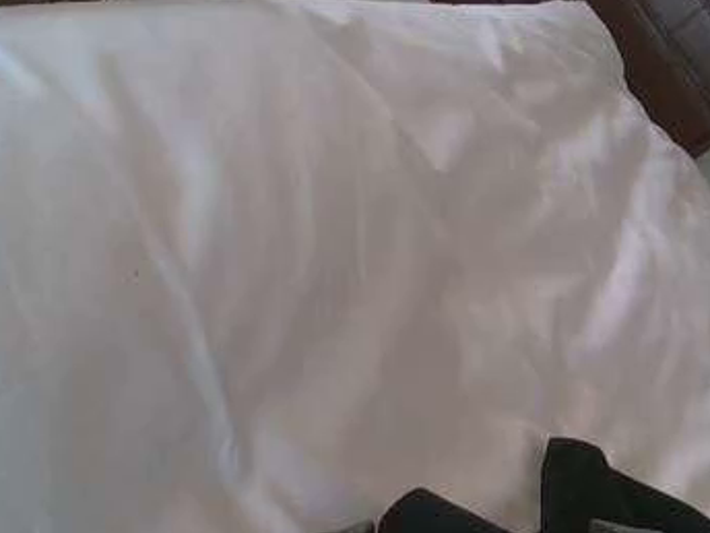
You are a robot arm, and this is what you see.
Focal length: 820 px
depth to the spot at (358, 436): 25.5 cm
range to the spot at (157, 89): 24.2 cm
true distance the spot at (205, 50) to the spot at (157, 89): 4.0 cm
the spot at (376, 494) vs the spot at (706, 358) farther: the spot at (706, 358)
more distant: the spot at (192, 228) or the spot at (205, 50): the spot at (205, 50)
the spot at (531, 85) camera depth: 72.3 cm
